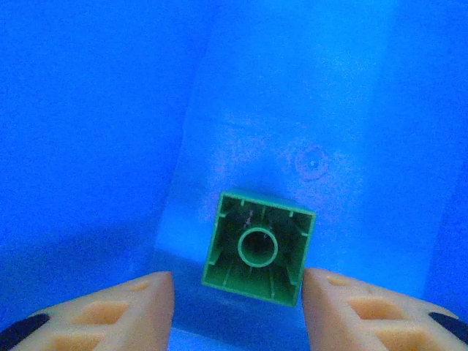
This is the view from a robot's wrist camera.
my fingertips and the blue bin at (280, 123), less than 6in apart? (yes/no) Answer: Yes
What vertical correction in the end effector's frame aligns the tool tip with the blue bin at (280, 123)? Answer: Up by 1.4in
